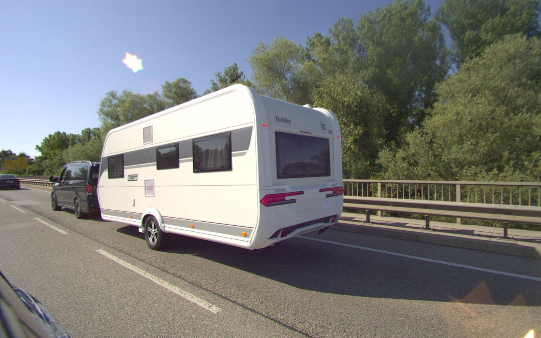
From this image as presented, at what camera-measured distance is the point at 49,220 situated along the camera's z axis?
8.75m

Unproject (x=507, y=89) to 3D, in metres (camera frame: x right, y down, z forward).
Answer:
(6.83, -2.23, 8.32)

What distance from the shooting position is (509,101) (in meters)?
9.85

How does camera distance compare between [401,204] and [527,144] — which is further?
[527,144]

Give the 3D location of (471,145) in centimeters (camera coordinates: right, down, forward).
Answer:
(541, -60, 776)

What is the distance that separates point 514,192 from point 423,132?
3154 millimetres

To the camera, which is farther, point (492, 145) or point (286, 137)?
point (492, 145)

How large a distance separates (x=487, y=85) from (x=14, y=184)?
35.3 meters

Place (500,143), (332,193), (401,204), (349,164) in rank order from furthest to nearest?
(500,143)
(401,204)
(349,164)
(332,193)

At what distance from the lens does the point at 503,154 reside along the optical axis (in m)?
8.60

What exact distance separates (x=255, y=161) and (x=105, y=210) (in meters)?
6.96

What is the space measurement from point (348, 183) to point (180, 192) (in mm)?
2713

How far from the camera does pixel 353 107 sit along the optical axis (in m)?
4.89

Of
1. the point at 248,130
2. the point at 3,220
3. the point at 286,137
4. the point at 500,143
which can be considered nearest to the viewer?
the point at 286,137

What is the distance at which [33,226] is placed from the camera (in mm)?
7675

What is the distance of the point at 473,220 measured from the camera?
7.39 m

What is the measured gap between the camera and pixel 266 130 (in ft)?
11.3

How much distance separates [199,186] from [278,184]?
1.58 metres

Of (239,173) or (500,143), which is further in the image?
(500,143)

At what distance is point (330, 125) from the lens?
164 inches

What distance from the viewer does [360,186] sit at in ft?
15.2

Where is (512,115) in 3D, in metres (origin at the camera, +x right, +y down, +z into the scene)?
(7.79, -1.69, 9.32)

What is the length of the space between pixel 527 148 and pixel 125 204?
1151 cm
